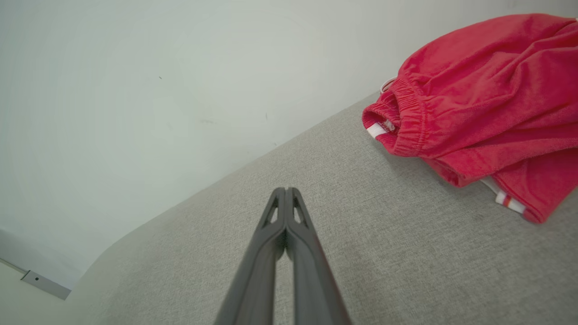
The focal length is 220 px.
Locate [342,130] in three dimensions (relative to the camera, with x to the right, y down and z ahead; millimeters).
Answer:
(78, -48, 314)

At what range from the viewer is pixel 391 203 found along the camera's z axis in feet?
0.592

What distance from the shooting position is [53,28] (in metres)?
0.466

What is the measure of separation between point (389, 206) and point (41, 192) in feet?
3.450

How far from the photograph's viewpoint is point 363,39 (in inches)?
19.74

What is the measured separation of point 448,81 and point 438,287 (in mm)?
151

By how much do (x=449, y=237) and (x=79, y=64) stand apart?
0.773 m

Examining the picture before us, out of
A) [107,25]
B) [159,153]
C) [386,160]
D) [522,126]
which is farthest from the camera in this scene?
[159,153]

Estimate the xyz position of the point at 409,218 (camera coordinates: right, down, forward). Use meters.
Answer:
(0.092, 0.041, 0.165)

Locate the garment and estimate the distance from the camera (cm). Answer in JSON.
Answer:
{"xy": [478, 113], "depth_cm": 12.8}

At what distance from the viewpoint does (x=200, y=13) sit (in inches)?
18.47

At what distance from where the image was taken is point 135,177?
2.265ft

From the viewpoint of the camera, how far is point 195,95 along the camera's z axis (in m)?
0.565

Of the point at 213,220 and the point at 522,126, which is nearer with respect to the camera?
the point at 522,126

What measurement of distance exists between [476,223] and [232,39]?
21.33 inches

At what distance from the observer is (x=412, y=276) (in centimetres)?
13.8

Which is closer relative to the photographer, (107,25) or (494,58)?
(494,58)

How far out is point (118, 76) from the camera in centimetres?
53.6
